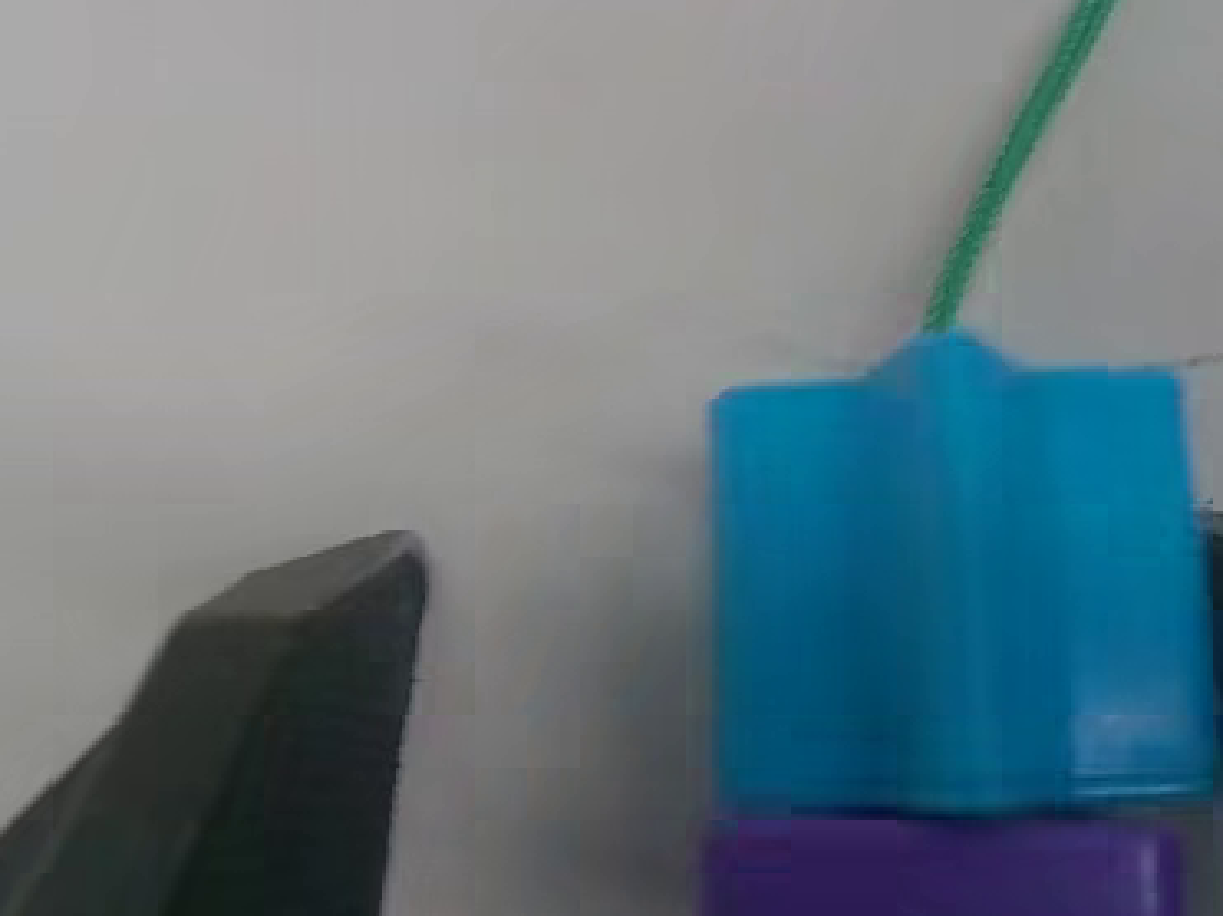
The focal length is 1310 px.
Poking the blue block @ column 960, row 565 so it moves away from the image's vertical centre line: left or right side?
left
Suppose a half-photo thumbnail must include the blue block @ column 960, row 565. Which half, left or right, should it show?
right
